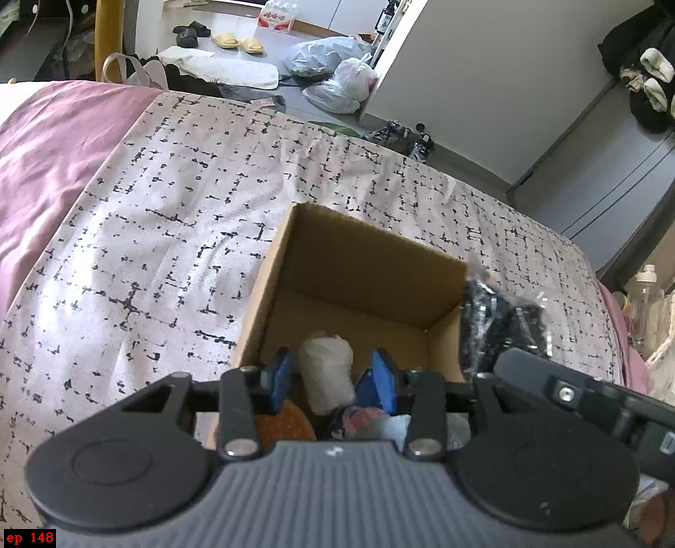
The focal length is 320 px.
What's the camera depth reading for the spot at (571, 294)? 41.9 cm.
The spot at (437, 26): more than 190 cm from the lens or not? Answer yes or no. No.
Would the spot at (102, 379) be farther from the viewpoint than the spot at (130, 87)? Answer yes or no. No.
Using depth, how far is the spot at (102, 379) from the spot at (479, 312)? 23.4 cm.
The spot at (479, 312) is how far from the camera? 12.7 cm.
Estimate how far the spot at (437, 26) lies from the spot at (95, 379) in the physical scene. 136.0 cm.
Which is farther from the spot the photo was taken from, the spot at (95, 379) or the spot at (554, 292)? The spot at (554, 292).
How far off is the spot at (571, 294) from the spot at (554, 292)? 5.5 cm.
